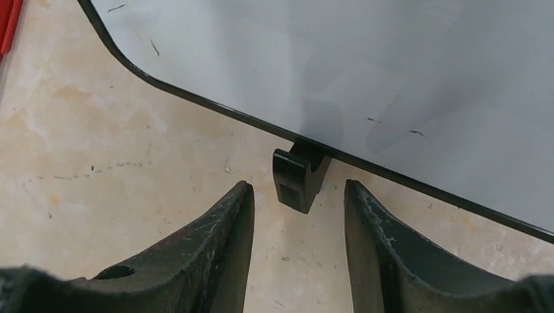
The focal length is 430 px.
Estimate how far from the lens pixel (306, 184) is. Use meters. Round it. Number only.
0.15

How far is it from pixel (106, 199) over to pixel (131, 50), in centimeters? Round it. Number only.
8

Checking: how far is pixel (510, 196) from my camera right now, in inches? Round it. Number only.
5

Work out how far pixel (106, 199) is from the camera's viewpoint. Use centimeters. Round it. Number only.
21

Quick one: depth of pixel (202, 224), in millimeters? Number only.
101

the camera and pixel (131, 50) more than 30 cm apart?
no

